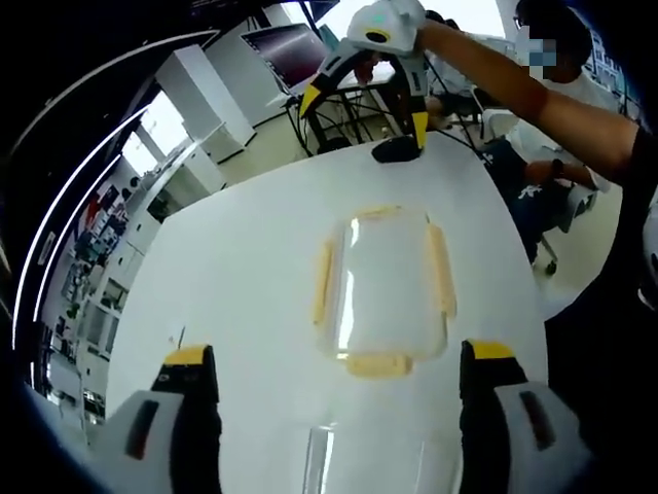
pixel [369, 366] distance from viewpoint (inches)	7.8
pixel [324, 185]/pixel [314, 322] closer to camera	pixel [314, 322]
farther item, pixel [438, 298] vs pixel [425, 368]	pixel [438, 298]
